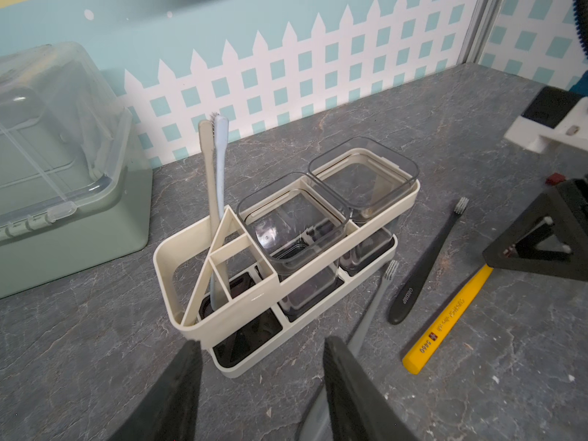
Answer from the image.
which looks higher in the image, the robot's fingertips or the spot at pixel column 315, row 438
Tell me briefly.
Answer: In the image, the robot's fingertips appear higher than the spot at pixel column 315, row 438.
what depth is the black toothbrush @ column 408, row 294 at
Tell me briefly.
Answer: 24.7 cm or so.
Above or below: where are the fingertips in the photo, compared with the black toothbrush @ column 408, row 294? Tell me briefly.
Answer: In the photo, the fingertips are below the black toothbrush @ column 408, row 294.
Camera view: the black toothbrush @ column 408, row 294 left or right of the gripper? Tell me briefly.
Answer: Right!
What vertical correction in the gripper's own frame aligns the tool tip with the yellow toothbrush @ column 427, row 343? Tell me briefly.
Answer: It's 10.4 cm down in the gripper's frame.
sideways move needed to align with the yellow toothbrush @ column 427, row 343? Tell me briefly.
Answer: Looks like 14.5 cm to the right.
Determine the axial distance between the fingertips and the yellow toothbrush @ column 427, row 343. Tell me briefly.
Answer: Around 8.1 cm forward.
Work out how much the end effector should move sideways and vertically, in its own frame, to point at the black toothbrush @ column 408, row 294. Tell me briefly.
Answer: Shift 14.8 cm to the right and 9.1 cm down.
